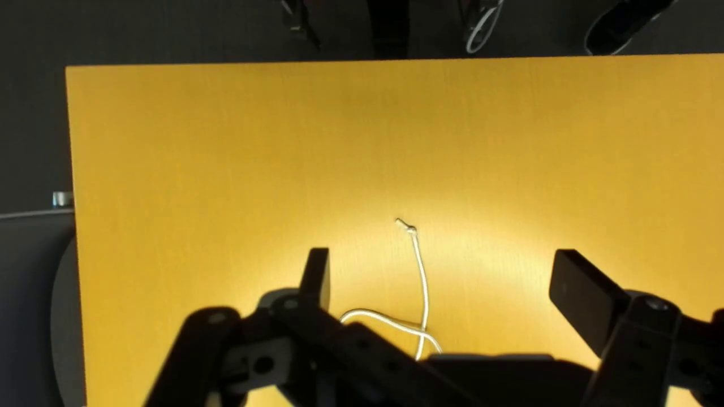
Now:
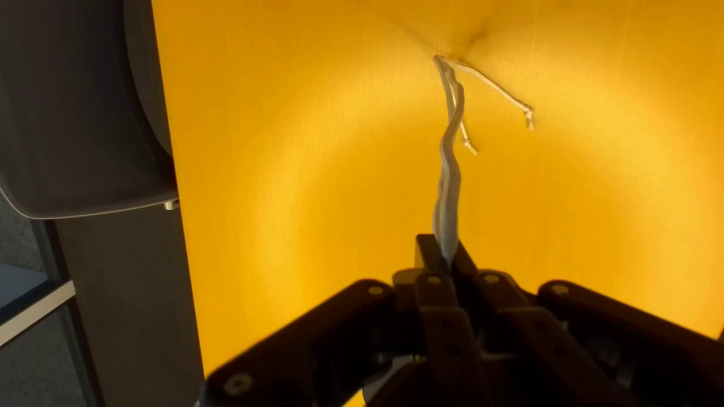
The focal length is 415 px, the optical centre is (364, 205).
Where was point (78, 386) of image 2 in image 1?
out of view
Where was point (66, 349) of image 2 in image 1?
out of view
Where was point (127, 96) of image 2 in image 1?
[42, 390]
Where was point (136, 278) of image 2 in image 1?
out of view
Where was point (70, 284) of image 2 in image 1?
out of view
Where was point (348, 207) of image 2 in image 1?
out of view
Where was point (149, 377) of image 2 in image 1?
out of view
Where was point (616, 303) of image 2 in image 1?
on the gripper
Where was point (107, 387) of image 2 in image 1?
out of view
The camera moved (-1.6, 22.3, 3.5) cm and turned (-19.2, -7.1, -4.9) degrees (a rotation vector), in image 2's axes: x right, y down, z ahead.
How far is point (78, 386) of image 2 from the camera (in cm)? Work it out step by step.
Match in image 1: out of view, so can't triangulate
Estimated depth ≈ 297.3 cm
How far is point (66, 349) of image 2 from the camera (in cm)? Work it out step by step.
Match in image 1: out of view, so can't triangulate
Estimated depth ≈ 282.1 cm
